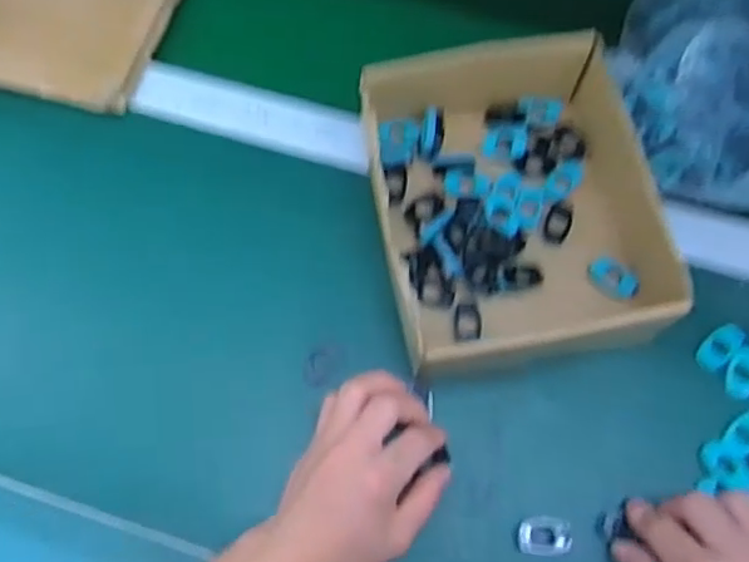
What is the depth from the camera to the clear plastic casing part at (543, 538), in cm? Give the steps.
Edge pixels: (515, 538), (572, 538)
Actual size across the line of sight ≈ 3.6 cm
Size in pixels = 572 − 515 = 57 px
Focal length ≈ 710 px
Depth = focal length × actual size / size in pixels = 710 × 3.6 / 57 = 44.8 cm
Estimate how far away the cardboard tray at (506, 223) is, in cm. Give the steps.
Edge pixels: (493, 41), (554, 354)
Actual size across the line of sight ≈ 22.2 cm
Size in pixels = √((554 − 493)² + (354 − 41)²) = 319 px
Depth = focal length × actual size / size in pixels = 710 × 22.2 / 319 = 49.4 cm
